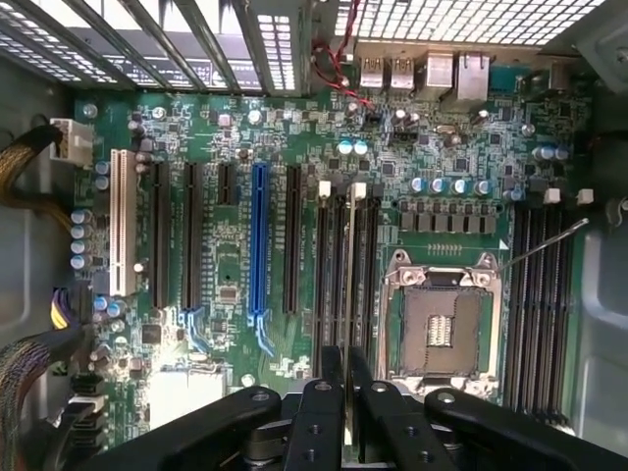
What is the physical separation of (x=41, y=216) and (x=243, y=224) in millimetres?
114

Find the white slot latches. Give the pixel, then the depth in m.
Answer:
(325,188), 0.220 m

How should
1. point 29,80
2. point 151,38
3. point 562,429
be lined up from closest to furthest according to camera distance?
point 151,38 → point 29,80 → point 562,429

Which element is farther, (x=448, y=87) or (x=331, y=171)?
(x=331, y=171)

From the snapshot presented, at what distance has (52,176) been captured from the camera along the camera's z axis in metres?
0.225

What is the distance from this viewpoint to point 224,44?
0.561 ft

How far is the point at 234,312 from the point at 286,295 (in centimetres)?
3.6

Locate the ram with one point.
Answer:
[350,285]

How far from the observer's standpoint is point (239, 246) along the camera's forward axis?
240 millimetres

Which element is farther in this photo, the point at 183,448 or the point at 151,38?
the point at 151,38

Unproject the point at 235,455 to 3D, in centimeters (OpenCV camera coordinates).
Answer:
(-1.9, 5.2, 9.2)

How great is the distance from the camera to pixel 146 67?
0.199 meters

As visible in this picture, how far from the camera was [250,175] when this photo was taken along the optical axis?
0.238m

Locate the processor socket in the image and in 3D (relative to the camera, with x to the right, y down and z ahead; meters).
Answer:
(444, 318), at (0.083, 0.050, 0.243)

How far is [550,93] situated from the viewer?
0.223 meters

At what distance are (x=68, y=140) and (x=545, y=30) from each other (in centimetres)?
25.2

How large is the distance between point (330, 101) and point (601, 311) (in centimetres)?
20.9

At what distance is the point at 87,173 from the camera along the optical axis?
23.5cm

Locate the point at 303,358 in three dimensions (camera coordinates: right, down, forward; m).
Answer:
(-0.006, 0.075, 0.244)

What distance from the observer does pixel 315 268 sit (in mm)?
241
